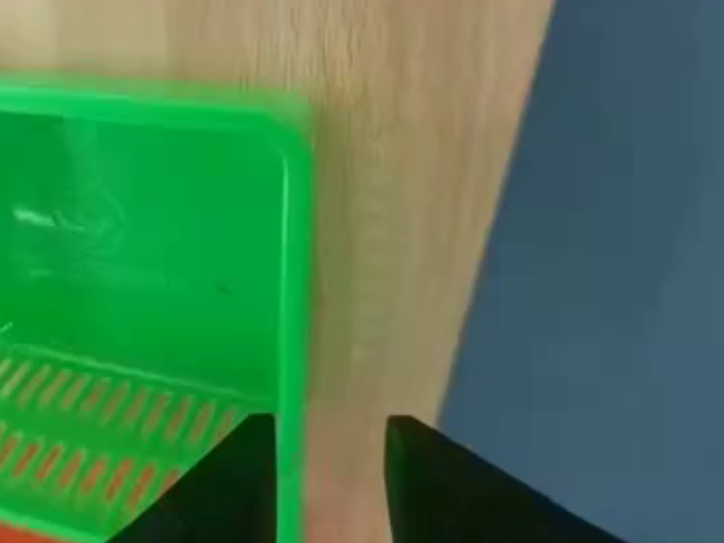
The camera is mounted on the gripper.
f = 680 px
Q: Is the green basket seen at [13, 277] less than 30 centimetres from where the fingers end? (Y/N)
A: Y
